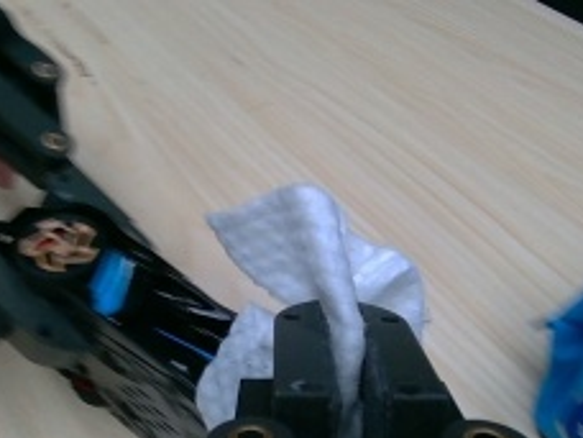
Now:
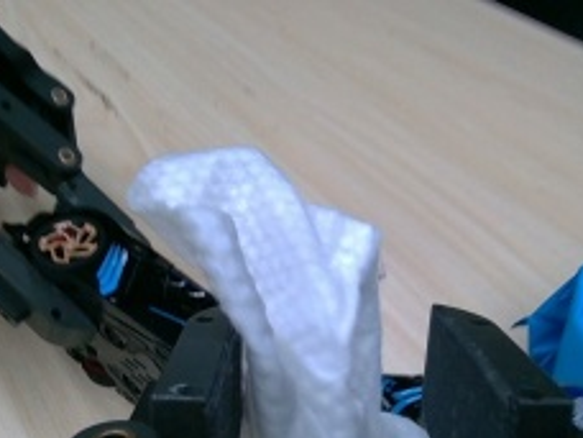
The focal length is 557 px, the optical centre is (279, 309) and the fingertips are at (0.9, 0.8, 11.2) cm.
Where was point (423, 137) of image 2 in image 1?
[425, 117]
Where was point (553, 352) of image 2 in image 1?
[579, 359]
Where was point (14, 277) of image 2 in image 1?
out of view
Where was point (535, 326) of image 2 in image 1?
[562, 330]
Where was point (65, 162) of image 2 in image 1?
[52, 149]
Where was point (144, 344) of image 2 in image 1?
[147, 372]
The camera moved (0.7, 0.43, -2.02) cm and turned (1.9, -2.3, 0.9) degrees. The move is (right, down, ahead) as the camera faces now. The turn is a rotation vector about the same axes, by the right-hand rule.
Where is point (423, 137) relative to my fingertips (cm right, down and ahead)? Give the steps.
Same point in image 1: (425, 117)
Lens distortion: small
With the camera's turn undone = (425, 117) rotated by (-1.9, 2.3, -0.9) degrees = (445, 133)
Parallax in x = 445 - 423 = 22 px
Pixels from centre = 445 - 279 = 166 px
Depth = (focal length * move right - pixels from centre * move ahead) / parallax = (557 * 0.7 - 166 * (-2.02)) / 22 = (389.9 - (-335.32)) / 22 = 725.22 / 22 = 33.0 cm
Right of the camera = (x - centre x) * depth / focal length = (423 - 279) * 33.0 / 557 = 8.5 cm
Down from the camera = (y - centre y) * depth / focal length = (137 - 309) * 33.0 / 557 = -10.2 cm
Offset = (right, down, depth) - fingertips = (8.5, -10.2, 33.0) - (0.9, 0.8, 11.2) = (7.6, -11.0, 21.8) cm
Between the fingers? no
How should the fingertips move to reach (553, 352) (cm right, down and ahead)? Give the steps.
Same point in image 1: (579, 359)
Lens distortion: small
With the camera's turn undone = (579, 359) rotated by (-1.9, 2.3, -0.9) degrees = (611, 374)
Parallax in x = 611 - 553 = 58 px
Pixels from centre = 611 - 279 = 332 px
Depth = (focal length * move right - pixels from centre * move ahead) / parallax = (557 * 0.7 - 332 * (-2.02)) / 58 = (389.9 - (-670.64)) / 58 = 1060.54 / 58 = 18.3 cm
Right of the camera = (x - centre x) * depth / focal length = (553 - 279) * 18.3 / 557 = 9.0 cm
Down from the camera = (y - centre y) * depth / focal length = (352 - 309) * 18.3 / 557 = 1.4 cm
Offset = (right, down, depth) - fingertips = (9.0, 1.4, 18.3) - (0.9, 0.8, 11.2) = (8.1, 0.6, 7.1) cm
Between the fingers? no
